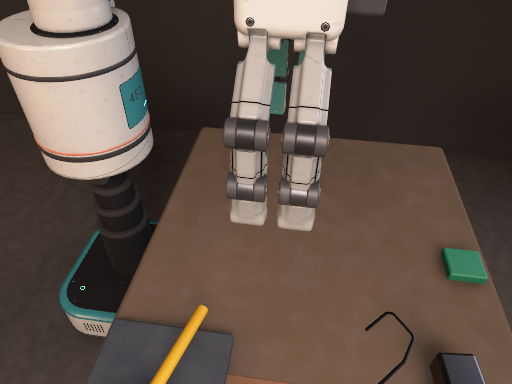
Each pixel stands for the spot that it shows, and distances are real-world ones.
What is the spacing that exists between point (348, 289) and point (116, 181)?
0.772 meters

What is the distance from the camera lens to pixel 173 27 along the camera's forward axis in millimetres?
2077

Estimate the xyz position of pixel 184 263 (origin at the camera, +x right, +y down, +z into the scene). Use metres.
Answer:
(-0.122, 0.122, 0.666)

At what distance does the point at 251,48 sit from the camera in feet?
0.623

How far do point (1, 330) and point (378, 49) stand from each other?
209.0 centimetres

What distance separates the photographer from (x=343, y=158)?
0.897 m

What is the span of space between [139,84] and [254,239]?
0.518m

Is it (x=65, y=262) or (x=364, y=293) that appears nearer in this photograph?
(x=364, y=293)

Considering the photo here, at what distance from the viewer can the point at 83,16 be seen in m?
0.796

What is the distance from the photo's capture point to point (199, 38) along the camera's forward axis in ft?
6.878

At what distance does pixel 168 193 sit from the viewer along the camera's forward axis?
6.690 ft

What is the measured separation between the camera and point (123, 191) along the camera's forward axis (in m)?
1.154

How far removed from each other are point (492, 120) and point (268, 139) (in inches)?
94.83

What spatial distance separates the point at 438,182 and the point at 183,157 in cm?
166.8

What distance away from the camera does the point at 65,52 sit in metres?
0.778

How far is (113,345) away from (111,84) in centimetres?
57.3

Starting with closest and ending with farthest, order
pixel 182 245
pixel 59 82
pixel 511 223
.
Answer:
pixel 182 245 < pixel 59 82 < pixel 511 223

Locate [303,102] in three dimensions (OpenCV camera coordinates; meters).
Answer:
(0.022, -0.042, 0.183)

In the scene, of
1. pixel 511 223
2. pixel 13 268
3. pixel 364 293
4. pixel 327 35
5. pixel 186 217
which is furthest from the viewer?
pixel 511 223

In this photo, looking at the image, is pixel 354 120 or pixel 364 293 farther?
pixel 354 120

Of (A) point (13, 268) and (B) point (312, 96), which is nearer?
(B) point (312, 96)

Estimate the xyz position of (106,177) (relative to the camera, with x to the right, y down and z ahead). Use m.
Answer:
(-0.412, -0.040, 1.072)

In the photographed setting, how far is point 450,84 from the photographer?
206.9 centimetres
